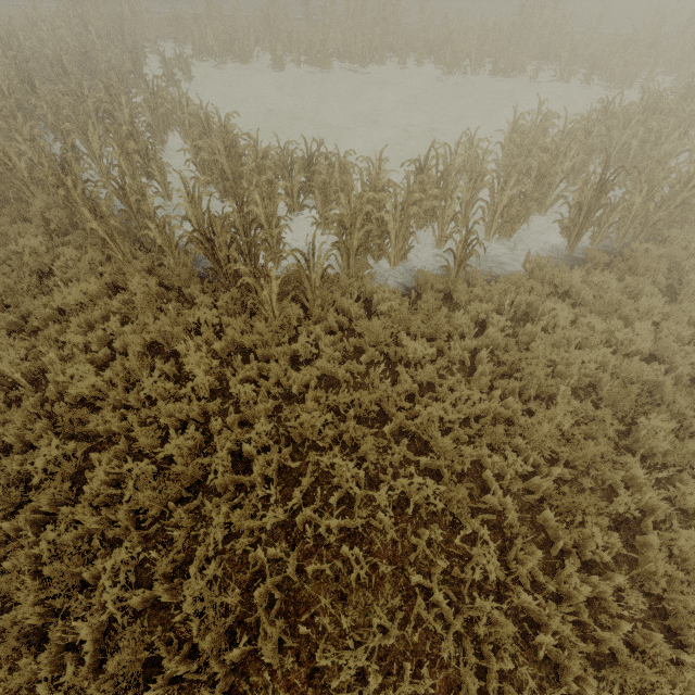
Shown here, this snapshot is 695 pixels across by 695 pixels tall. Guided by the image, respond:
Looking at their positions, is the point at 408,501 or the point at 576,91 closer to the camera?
the point at 408,501

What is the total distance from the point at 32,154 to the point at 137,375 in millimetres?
7365

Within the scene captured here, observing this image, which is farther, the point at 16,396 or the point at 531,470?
the point at 16,396

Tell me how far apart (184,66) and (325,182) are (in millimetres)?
10671

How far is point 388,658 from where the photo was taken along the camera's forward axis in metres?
3.74

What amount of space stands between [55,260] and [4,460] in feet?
14.0

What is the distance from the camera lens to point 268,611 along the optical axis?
398 cm

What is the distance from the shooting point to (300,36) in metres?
15.6

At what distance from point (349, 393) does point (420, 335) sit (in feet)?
5.76

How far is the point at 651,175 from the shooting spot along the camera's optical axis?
7.53 meters

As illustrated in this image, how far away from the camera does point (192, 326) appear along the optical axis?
6.00 m

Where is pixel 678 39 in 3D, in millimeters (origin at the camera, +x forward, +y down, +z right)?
(14445, -12798, 13746)

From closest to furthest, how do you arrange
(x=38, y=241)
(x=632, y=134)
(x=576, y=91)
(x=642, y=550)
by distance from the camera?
1. (x=642, y=550)
2. (x=38, y=241)
3. (x=632, y=134)
4. (x=576, y=91)

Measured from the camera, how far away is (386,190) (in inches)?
289

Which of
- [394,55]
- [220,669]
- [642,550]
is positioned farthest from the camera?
[394,55]

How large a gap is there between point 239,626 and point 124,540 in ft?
6.00

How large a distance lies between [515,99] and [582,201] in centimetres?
1031

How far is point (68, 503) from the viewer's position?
15.3ft

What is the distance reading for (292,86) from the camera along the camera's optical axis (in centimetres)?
1536

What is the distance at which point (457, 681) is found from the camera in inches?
143

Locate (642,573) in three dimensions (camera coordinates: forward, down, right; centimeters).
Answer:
(391, 255, 332)

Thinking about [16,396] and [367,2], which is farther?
[367,2]

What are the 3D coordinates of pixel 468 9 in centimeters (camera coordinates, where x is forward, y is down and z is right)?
(1919, -1868, 669)
